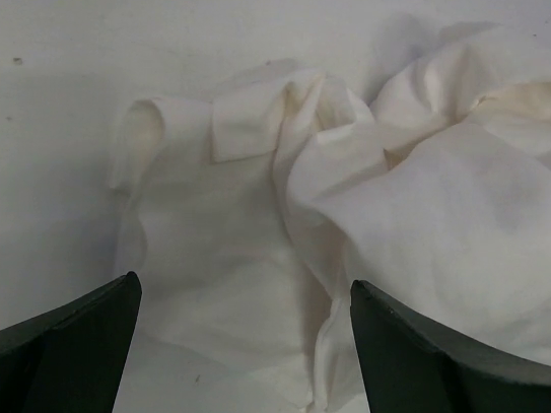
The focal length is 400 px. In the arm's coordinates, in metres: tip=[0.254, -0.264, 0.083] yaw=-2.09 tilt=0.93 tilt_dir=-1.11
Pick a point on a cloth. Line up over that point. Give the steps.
Cloth: at (275, 193)
Spot straight below the gripper: (168, 256)
Offset right in the picture ≈ 0.067 m
Offset up in the picture ≈ 0.032 m
Picture right, in the arm's axes = (cos(yaw), sin(yaw)) = (cos(-2.09), sin(-2.09)) = (-0.496, -0.868)
Picture up, in the arm's axes = (-sin(yaw), cos(yaw)) = (0.868, -0.496)
Move = offset right · picture right + offset up · picture up = 0.067 · (-0.496, -0.868) + 0.032 · (0.868, -0.496) = (-0.005, -0.074) m
Target = tip + move = (0.254, -0.264) + (-0.005, -0.074) = (0.249, -0.338) m
Length of the move = √((-0.005)² + (-0.074)²) = 0.074 m
Lined up before moving (within 0.02 m)? 0.074 ≥ 0.02, so no
